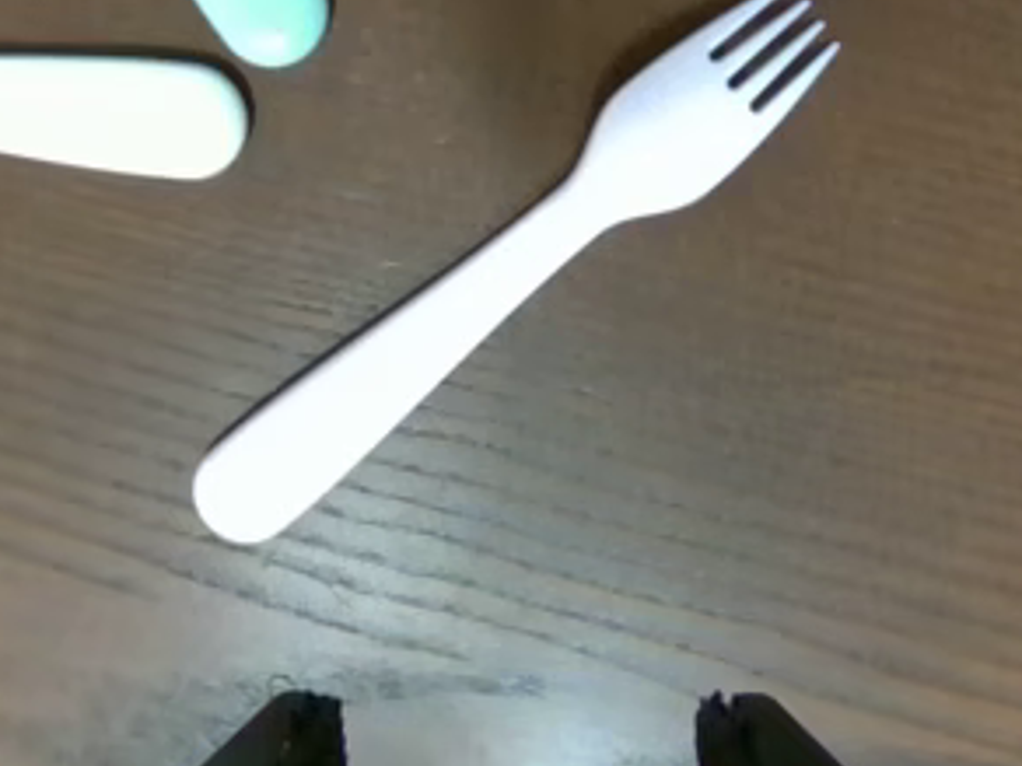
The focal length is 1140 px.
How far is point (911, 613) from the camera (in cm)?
24.4
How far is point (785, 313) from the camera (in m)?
0.232
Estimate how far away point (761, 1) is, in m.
0.219
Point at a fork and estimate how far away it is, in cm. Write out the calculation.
Location: (715, 92)
Edge pixels: (200, 511), (812, 21)
Size in the image = sqrt((812 - 200)**2 + (511 - 21)**2) = 784 px
Real size ~ 15.9 cm
Distance = focal length * real size / size in the image = 1140 * 15.9 / 784 = 23.1 cm
